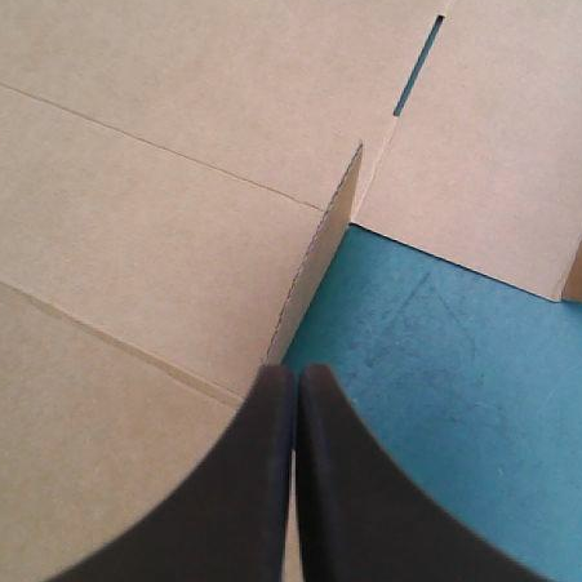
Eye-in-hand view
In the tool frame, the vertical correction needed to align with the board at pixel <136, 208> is 1.2 inches down.
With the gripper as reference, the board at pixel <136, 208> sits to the left.
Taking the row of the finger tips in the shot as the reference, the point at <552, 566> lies below it.
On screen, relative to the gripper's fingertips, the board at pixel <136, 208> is higher.
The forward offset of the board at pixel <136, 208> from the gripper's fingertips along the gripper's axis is 8.9 inches.
